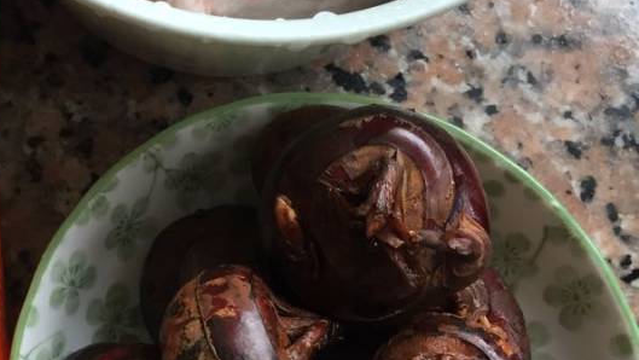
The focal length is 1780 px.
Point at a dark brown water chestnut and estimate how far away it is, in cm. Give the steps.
Location: (373, 214)
Opposite edges: (260, 214), (487, 218)
Apparent size = sqrt((487 - 260)^2 + (218 - 214)^2) = 227 px
True size: about 4.4 cm
Distance from the camera = focal length * true size / apparent size = 1780 * 4.4 / 227 = 34.5 cm
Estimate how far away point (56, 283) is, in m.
0.38
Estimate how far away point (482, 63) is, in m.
0.42
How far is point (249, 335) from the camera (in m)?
0.34
